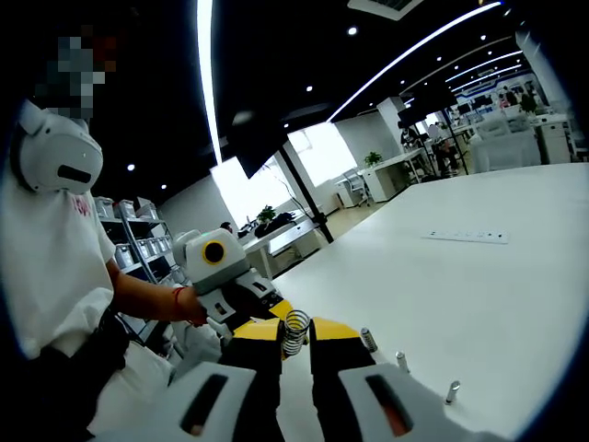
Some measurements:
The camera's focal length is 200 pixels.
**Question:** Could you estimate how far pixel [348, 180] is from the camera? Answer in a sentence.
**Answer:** It's 4564mm away.

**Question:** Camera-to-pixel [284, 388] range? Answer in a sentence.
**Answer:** I'd say 269mm.

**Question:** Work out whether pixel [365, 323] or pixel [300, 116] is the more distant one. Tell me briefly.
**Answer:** Pixel [300, 116], by depth.

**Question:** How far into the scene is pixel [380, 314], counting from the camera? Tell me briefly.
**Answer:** Maybe 345mm.

